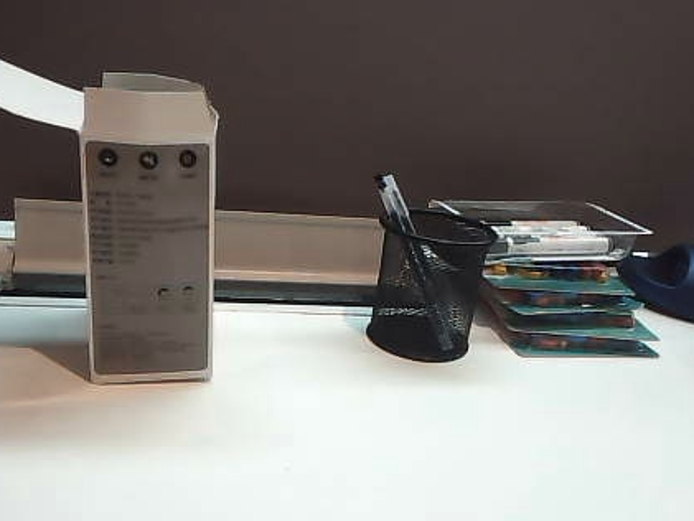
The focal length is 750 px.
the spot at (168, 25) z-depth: 26.2 in
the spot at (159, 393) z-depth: 19.0 in
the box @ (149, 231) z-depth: 17.9 in
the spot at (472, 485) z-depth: 17.0 in
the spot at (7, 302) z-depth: 22.9 in
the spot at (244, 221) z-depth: 28.4 in
